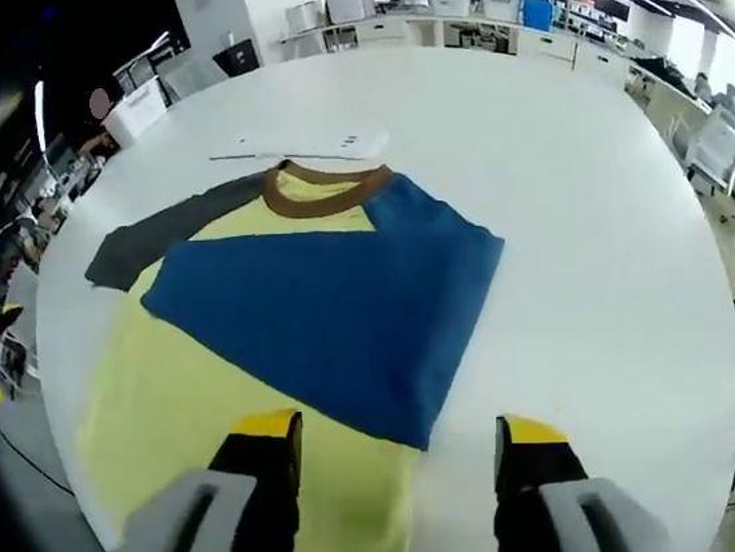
Camera distance of the thin white strip at pixel (304, 146)? Use centimeters. Leave out the unit.
Answer: 32.2
Check whether the distance from the camera to the blue sleeve at pixel (330, 309) exceeds 10 cm. Return a boolean.
Answer: true
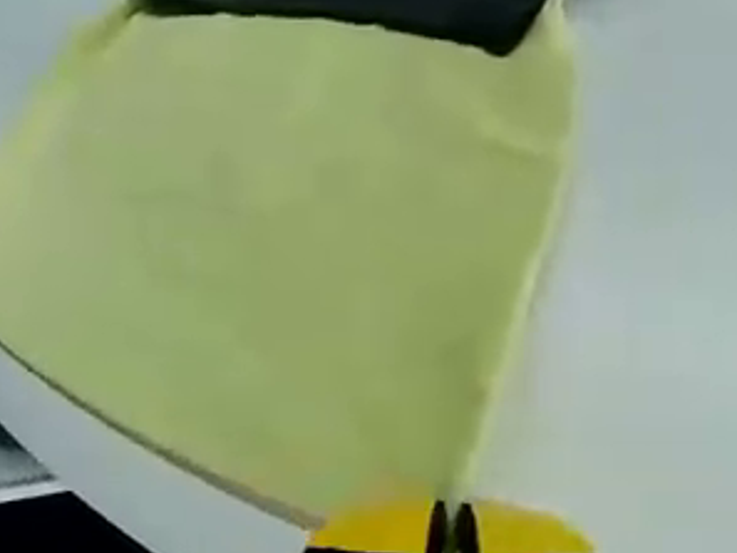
Camera distance of the yellow cloth at pixel (276, 239)? Use centimeters. Leave out the unit.
Answer: 18.5
Check whether the distance from the camera to point (713, 450) exceeds 8 cm. Return a boolean.
Answer: true
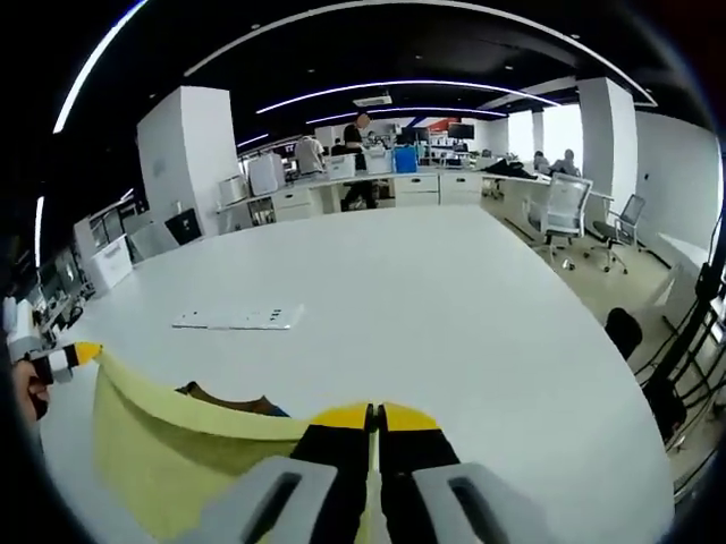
Camera distance of point (458, 308)? Use centimeters. Leave out the unit.
Answer: 30.9
Check whether the distance from the camera to point (448, 136) exceeds 900 cm. Return a boolean.
Answer: false
